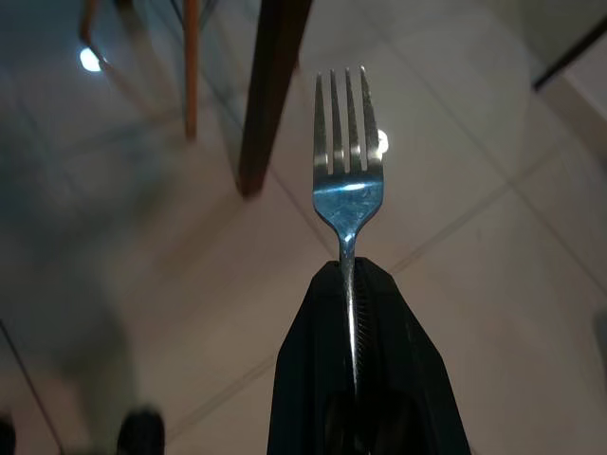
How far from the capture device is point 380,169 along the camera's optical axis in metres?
0.117

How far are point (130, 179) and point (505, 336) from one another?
0.890 metres

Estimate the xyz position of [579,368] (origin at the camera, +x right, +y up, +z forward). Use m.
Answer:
(0.610, -0.321, 0.845)

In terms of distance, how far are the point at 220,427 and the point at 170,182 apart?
50.5 cm

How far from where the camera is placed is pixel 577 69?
44.48 inches

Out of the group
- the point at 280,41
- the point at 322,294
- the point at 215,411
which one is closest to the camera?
the point at 322,294

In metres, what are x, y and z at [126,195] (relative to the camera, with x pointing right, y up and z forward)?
(-0.383, 0.059, 0.830)

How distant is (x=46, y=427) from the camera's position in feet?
2.044

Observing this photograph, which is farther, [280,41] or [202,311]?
[202,311]

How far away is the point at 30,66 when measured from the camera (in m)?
0.864

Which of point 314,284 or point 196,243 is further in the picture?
point 196,243

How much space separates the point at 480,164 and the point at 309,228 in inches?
21.05

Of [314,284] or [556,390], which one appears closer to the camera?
[314,284]

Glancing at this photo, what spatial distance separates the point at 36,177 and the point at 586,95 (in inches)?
57.83

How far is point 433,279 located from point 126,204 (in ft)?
2.274

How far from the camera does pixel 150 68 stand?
3.034ft

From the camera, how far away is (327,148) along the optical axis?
0.135m

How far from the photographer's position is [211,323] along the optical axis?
2.571 ft

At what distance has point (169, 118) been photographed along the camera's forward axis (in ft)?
2.937

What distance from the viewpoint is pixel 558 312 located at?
2.931 ft

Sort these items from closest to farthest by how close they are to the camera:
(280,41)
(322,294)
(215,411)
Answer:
(322,294) → (280,41) → (215,411)

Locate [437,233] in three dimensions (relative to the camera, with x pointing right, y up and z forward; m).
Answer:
(0.318, -0.026, 0.910)

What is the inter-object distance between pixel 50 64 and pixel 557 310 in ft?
4.267
